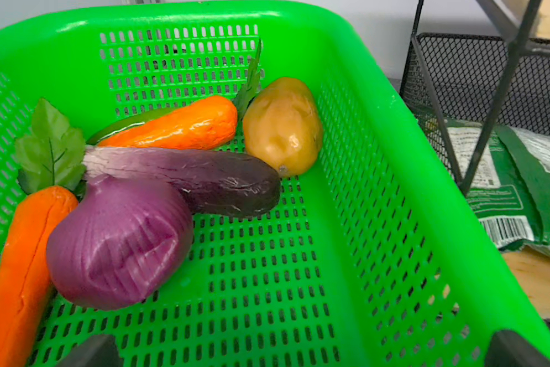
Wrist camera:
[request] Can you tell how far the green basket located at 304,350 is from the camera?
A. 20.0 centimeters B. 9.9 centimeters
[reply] A
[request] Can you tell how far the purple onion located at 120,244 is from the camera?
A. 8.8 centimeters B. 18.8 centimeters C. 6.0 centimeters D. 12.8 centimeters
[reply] B
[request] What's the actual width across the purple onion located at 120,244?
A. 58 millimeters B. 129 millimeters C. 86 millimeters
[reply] A
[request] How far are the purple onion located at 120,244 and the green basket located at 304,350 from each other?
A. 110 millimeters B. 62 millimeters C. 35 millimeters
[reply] A
